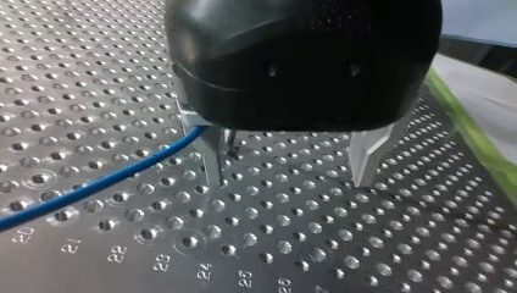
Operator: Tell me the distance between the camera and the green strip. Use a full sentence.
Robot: The image puts the green strip at a depth of 14.6 in.
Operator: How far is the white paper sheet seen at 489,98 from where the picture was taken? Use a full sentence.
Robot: From the viewpoint of this photo, the white paper sheet seen at 489,98 is 23.3 in away.
